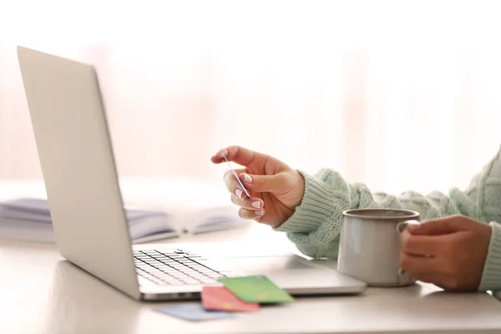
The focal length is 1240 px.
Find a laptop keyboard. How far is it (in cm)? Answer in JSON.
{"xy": [178, 268], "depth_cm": 142.1}
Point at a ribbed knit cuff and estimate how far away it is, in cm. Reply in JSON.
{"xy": [311, 207], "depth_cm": 157.8}
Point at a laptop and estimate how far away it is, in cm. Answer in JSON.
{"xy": [105, 212], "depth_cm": 130.0}
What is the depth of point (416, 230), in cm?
137.2
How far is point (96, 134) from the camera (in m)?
1.251
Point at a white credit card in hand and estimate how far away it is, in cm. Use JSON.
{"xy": [236, 177], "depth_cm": 152.4}
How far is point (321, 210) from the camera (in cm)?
158.4
